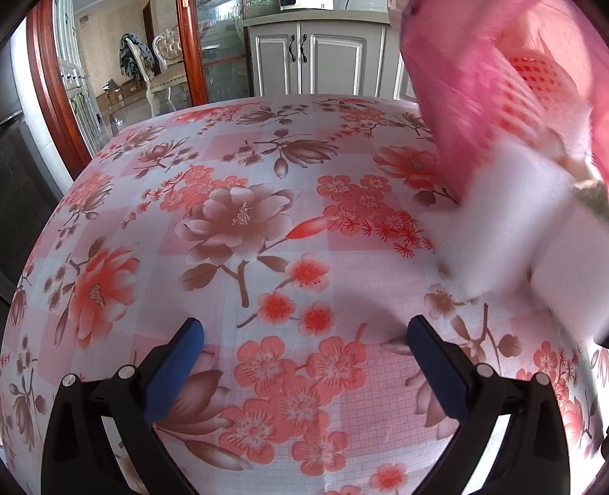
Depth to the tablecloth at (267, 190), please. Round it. about 18 centimetres
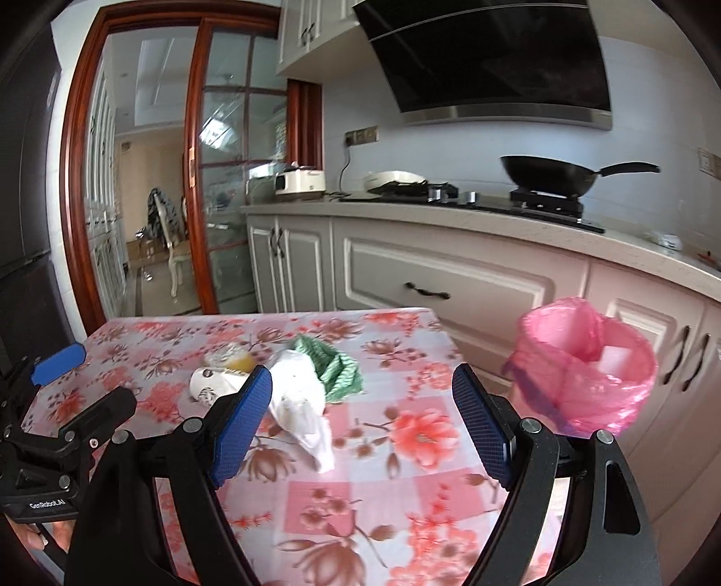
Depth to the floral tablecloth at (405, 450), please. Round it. about 25 centimetres
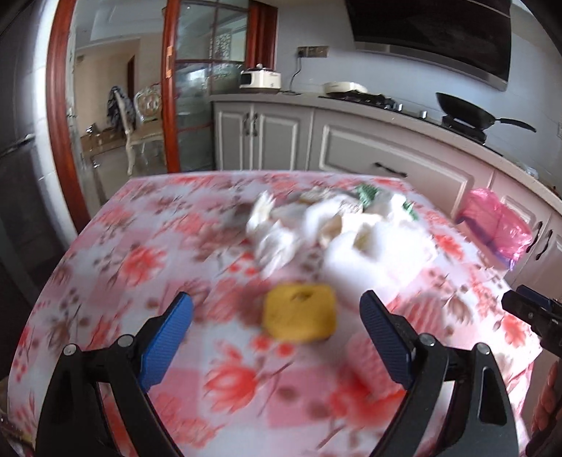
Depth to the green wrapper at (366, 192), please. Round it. about 45 centimetres
